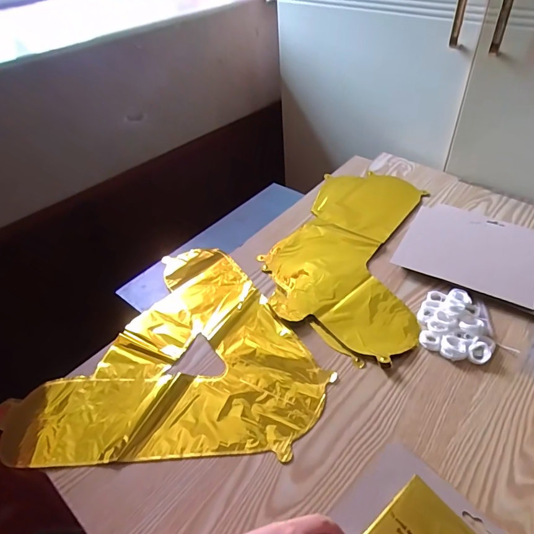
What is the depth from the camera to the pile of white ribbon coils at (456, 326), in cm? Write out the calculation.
Edges: (419, 334), (493, 334)
Actual size across the line of sight: about 9.5 cm
Size in pixels = 493 - 419 = 74 px
Focal length: about 390 px
Depth = focal length * actual size / size in pixels = 390 * 9.5 / 74 = 50.1 cm
